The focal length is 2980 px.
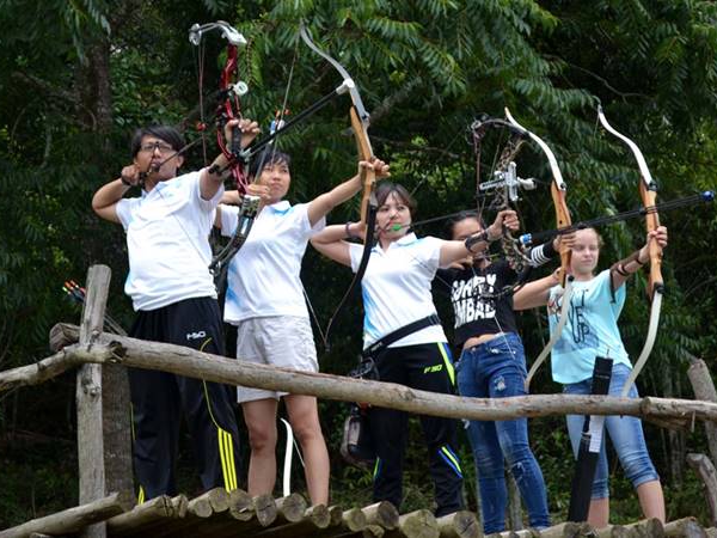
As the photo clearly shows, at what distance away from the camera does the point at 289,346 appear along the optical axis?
11.2 meters

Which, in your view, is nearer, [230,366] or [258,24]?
[230,366]

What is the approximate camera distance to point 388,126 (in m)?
20.4

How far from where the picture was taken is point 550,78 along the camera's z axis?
2031 cm

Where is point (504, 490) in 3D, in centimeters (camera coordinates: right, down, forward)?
(58, 88, 1189)

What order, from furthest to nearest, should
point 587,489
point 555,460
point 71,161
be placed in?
point 555,460, point 71,161, point 587,489

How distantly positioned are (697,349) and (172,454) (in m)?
11.8

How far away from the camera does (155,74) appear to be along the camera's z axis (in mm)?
21435

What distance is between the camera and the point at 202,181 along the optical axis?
1062 cm

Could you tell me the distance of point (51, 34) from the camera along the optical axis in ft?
56.8

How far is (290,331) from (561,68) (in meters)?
8.30

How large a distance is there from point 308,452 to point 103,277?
1.96 metres

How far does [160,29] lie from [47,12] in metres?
3.78

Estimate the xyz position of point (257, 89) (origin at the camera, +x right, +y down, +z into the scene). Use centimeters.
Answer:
(-56, -99, 1647)

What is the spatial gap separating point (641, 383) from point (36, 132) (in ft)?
18.1

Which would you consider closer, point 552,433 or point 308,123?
point 308,123

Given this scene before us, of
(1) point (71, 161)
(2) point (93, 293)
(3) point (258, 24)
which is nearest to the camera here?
(2) point (93, 293)

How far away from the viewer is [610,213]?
17826 millimetres

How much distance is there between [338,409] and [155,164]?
13.3 m

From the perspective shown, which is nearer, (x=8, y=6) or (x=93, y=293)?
(x=93, y=293)

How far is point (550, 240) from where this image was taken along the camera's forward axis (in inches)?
488

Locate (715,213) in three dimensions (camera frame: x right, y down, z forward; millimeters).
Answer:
(2930, -456, 24508)

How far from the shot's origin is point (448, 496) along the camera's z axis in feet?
38.3
